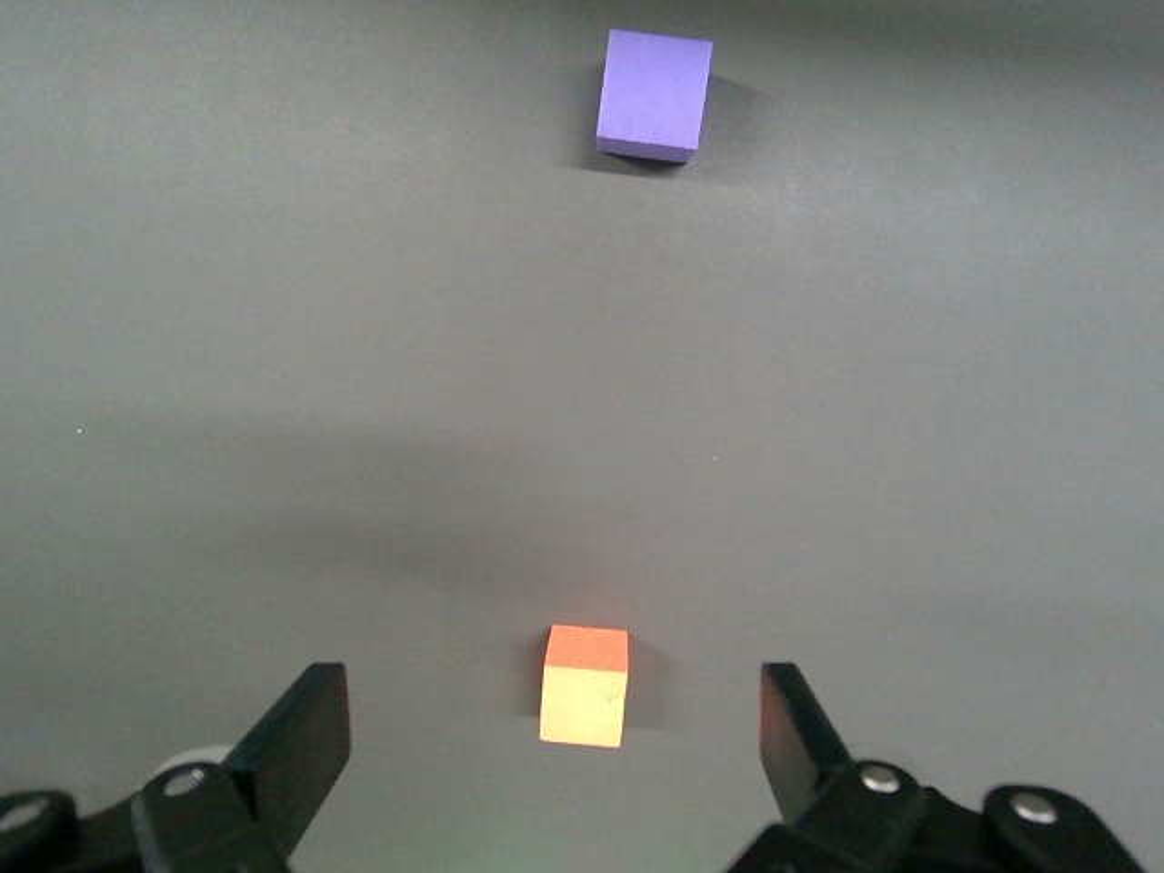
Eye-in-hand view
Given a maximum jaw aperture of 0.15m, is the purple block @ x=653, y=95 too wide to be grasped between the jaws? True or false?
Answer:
False.
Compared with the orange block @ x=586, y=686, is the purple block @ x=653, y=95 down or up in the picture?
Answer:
up
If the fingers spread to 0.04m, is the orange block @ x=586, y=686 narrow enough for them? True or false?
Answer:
False.
